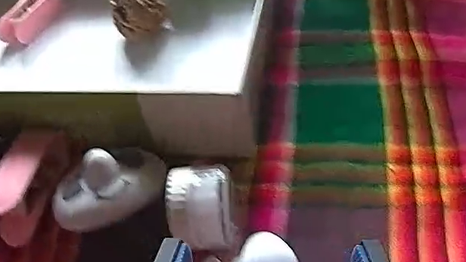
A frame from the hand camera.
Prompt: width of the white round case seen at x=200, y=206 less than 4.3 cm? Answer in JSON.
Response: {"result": true}

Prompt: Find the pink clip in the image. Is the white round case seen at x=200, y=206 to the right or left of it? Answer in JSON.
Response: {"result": "right"}

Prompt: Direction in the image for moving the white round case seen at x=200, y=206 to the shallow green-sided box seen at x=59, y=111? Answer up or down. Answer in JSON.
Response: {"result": "up"}

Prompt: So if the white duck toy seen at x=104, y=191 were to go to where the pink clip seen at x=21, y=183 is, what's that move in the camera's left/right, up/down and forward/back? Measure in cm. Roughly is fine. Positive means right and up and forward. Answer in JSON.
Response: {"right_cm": -3, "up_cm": 0, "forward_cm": 0}

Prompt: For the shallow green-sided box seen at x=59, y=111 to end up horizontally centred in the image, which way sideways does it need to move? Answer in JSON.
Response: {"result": "right"}

